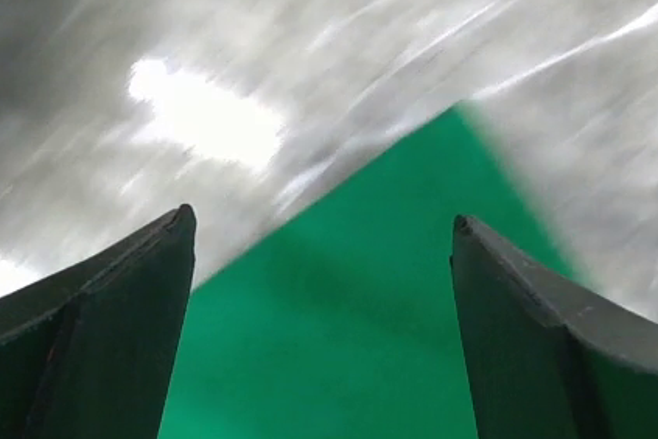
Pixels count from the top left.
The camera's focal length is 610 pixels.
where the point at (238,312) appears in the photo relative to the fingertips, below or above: below
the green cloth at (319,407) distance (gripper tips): 9 centimeters
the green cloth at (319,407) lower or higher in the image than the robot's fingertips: lower
